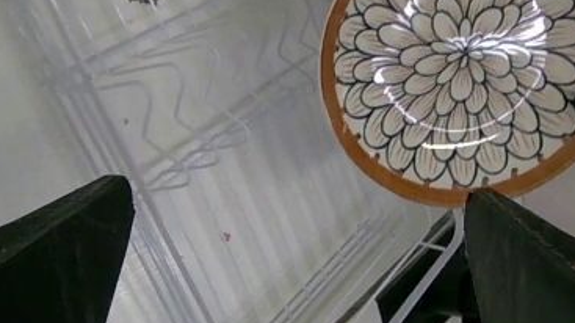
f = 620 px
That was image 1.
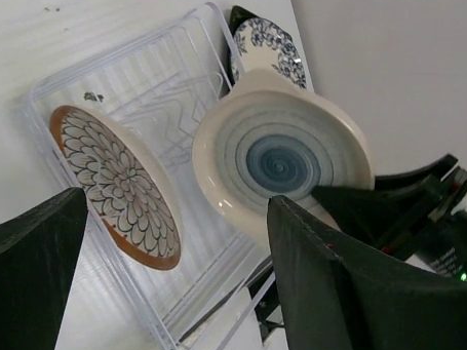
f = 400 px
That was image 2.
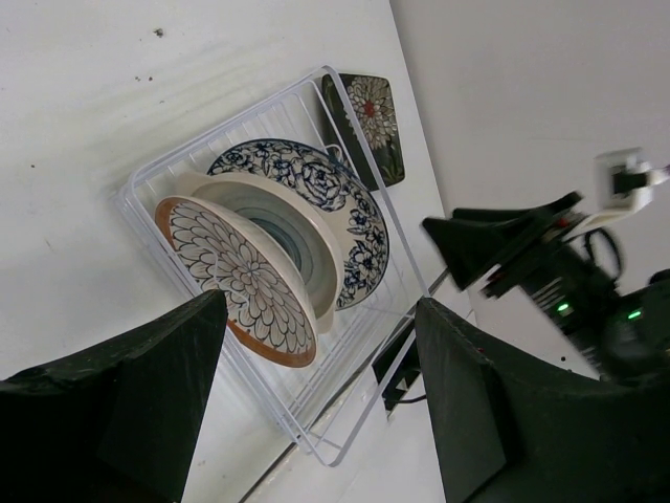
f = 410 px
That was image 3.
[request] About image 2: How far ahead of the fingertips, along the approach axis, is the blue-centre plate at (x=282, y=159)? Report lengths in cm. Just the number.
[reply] 17.4
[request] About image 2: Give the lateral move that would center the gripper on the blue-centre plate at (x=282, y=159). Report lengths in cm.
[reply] right: 9.8
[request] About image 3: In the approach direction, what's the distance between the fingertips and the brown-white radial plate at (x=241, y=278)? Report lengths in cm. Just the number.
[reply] 17.0
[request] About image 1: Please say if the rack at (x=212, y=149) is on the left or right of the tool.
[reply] left
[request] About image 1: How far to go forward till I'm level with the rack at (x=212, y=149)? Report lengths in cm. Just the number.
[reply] 24.6
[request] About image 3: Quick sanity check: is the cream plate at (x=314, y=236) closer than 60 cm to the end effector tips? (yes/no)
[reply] yes
